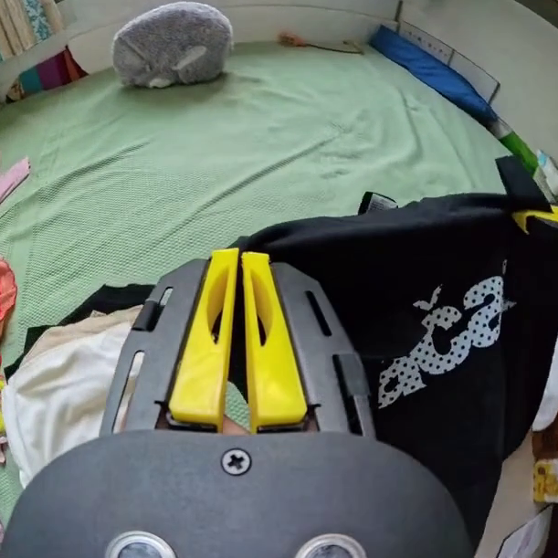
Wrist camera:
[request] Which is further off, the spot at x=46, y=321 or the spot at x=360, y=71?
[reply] The spot at x=360, y=71
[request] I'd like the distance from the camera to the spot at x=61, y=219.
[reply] 0.457 meters
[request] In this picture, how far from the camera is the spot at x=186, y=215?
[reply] 0.481 meters
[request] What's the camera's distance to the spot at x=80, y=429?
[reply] 0.223 meters
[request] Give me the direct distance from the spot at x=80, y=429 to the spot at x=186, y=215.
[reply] 0.414 meters
